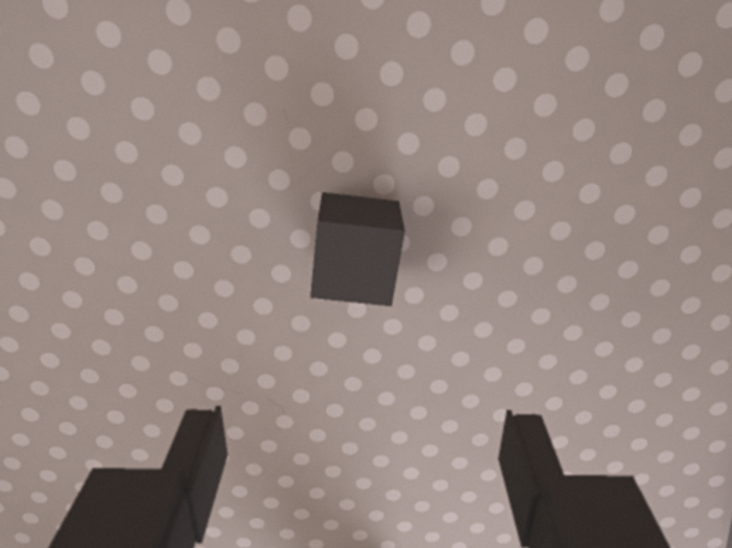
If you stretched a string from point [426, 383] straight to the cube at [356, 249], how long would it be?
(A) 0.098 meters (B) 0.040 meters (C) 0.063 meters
A
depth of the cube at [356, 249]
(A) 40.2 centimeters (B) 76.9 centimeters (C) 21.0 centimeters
C
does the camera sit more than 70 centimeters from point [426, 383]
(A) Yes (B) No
B
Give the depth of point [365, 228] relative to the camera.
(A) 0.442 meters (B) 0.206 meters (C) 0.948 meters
B
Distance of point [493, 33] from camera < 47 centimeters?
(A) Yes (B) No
A
